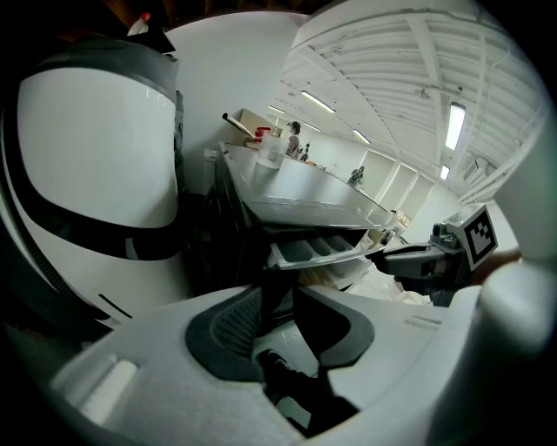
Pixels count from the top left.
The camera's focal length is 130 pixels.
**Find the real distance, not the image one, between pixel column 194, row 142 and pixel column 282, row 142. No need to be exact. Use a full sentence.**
Taking depth into account, pixel column 194, row 142 and pixel column 282, row 142 are 132 cm apart.

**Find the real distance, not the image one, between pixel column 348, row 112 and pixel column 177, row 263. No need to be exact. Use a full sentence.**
Taking depth into account, pixel column 348, row 112 and pixel column 177, row 263 are 506 cm apart.

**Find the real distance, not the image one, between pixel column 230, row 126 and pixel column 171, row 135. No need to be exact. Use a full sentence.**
Taking depth into account, pixel column 230, row 126 and pixel column 171, row 135 are 124 cm apart.

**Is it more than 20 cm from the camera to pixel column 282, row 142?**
yes

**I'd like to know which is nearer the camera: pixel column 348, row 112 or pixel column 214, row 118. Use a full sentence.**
Depth-wise, of pixel column 348, row 112 and pixel column 214, row 118, the nearer is pixel column 214, row 118.

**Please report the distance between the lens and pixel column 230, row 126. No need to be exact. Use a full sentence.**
The distance from the camera to pixel column 230, row 126 is 117 cm.

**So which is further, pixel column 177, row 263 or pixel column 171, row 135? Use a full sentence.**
Of pixel column 177, row 263 and pixel column 171, row 135, the more distant from the viewpoint is pixel column 177, row 263.

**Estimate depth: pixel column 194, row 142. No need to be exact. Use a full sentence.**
Pixel column 194, row 142 appears at a camera distance of 108 cm.

